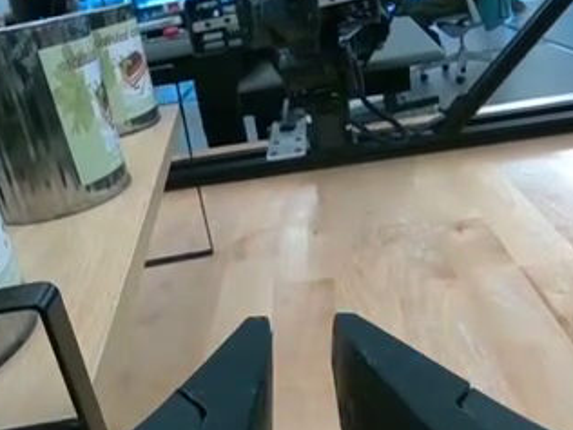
<question>please estimate depth for the spot at (242, 55)
A rough figure will do.</question>
<answer>roughly 1.05 m</answer>
<question>Find the distance between the spot at (517, 40) and the spot at (234, 416). A rough figure will do.</question>
<answer>roughly 0.71 m</answer>
<question>The spot at (272, 86) from the spot at (550, 396), distance? A rough figure will do.</question>
<answer>roughly 0.79 m</answer>
<question>Distance of the spot at (550, 396) from the lens? A rough figure will do.</question>
<answer>roughly 0.32 m</answer>
<question>How much more depth does the spot at (272, 86) have than the spot at (234, 416)? A rough figure will do.</question>
<answer>roughly 0.96 m</answer>
<question>Range to the spot at (517, 40)? A rough figure will do.</question>
<answer>roughly 0.68 m</answer>
